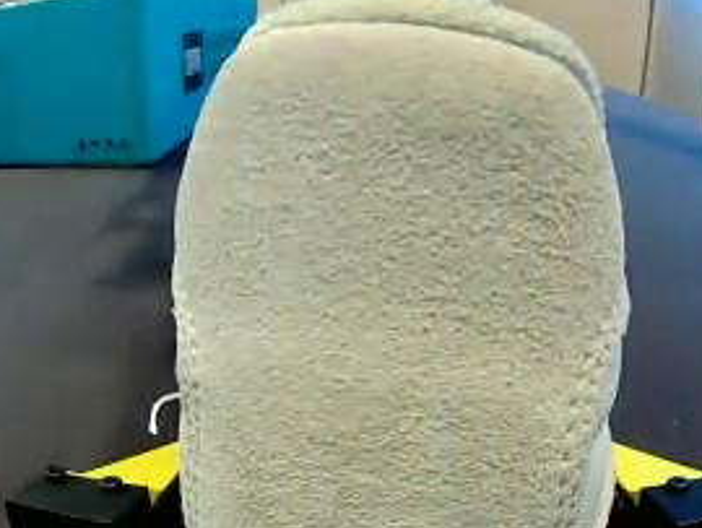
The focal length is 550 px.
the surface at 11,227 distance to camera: 30.5 cm
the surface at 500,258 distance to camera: 6.6 cm
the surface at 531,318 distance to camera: 6.5 cm
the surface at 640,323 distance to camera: 22.0 cm
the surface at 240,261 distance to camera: 7.0 cm
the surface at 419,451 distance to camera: 6.7 cm
